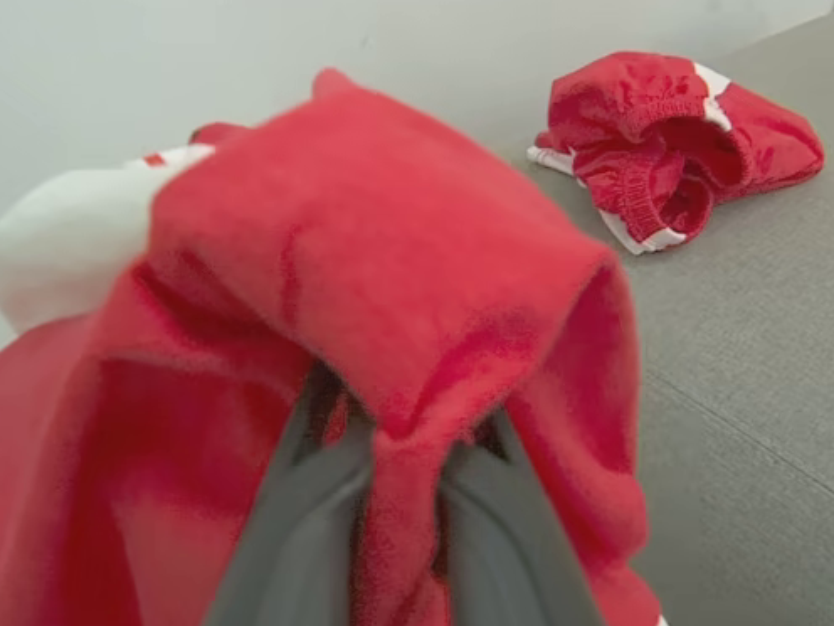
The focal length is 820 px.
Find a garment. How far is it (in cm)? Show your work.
Pixel: (671, 142)
Endpoints: (625, 53), (709, 216)
Size in the image = sqrt((709 - 625)**2 + (216 - 53)**2) = 183 px
True size ~ 12.4 cm
Depth = focal length * true size / size in the image = 820 * 12.4 / 183 = 55.6 cm
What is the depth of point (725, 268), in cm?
53.8
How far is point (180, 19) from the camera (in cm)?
68.1
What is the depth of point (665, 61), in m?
0.561
